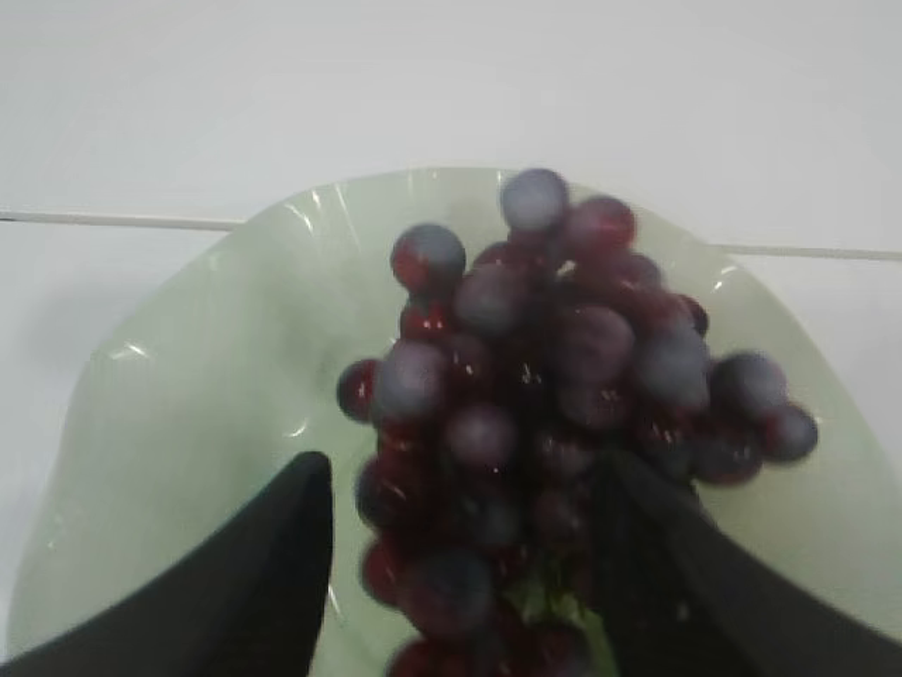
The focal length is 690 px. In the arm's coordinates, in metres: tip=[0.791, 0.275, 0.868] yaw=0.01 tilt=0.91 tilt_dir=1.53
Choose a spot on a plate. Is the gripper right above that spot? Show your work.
Plate: at (183, 395)
Going straight down, the gripper lands at: (456, 527)
Error right in the image ≈ -0.074 m
Error up in the image ≈ 0.046 m
Image right, in the arm's axes = (cos(yaw), sin(yaw)) = (cos(0.01), sin(0.01)) = (1.000, 0.010)
Image up, in the arm's axes = (-sin(yaw), cos(yaw)) = (-0.010, 1.000)
Move = error right × image right + error up × image up = -0.074 × (1.000, 0.010) + 0.046 × (-0.010, 1.000) = (-0.074, 0.045) m
Goal = tip + move = (0.791, 0.275) + (-0.074, 0.045) = (0.717, 0.320) m
Distance to move = √((-0.074)² + 0.045²) = 0.087 m
Lined up (within 0.02 m)? 0.087 ≥ 0.02, so no
